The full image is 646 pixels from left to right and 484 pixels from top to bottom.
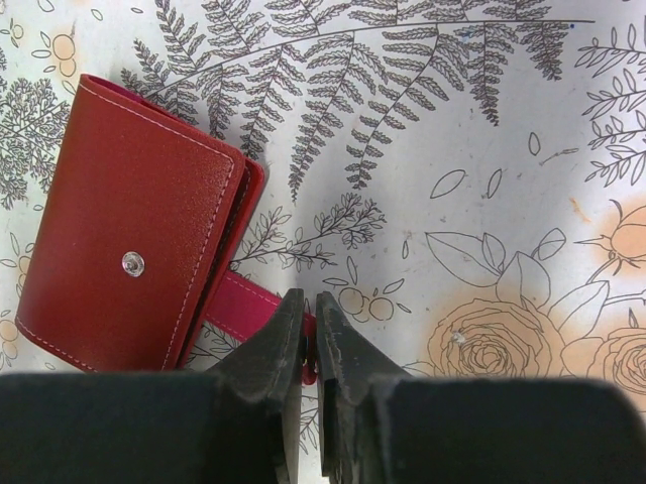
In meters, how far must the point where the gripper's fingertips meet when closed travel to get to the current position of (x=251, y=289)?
0.024

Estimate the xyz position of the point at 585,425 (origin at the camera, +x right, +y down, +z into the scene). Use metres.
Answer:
(0.019, 0.013, 0.031)

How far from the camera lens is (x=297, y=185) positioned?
0.150m

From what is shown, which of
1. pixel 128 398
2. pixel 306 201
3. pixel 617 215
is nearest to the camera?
pixel 128 398

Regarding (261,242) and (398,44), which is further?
(261,242)

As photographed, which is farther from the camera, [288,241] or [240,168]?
[288,241]

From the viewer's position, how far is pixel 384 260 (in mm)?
145

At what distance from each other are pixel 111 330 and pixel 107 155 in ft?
0.205

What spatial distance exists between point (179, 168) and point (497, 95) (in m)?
0.099

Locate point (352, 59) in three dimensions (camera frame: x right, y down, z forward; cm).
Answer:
(0.9, -5.8, 13.9)

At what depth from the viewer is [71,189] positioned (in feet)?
0.492

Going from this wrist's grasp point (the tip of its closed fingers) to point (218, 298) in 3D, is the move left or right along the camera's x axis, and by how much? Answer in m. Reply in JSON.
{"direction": "left", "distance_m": 0.035}

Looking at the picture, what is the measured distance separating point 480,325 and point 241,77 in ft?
0.377

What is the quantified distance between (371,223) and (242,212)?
4.4 centimetres

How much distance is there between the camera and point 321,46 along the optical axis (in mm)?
141

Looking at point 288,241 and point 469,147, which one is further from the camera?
point 288,241

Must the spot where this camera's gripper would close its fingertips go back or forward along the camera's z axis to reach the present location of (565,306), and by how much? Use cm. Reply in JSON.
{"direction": "back", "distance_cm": 1.8}

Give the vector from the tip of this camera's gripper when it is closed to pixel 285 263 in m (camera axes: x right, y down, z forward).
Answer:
(-0.009, -0.012, 0.007)

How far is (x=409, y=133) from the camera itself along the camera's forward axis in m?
0.137

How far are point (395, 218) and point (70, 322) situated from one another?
12.6 centimetres

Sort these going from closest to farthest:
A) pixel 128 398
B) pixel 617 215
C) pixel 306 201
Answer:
pixel 128 398, pixel 617 215, pixel 306 201

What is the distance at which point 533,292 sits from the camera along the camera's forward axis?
13.3 centimetres

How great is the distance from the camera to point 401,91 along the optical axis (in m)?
0.136

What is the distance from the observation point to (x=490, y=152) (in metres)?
0.131

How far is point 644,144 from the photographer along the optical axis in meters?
0.120

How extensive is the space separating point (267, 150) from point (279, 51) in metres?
0.033

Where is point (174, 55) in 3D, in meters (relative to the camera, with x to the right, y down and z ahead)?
(-0.054, -0.067, 0.157)
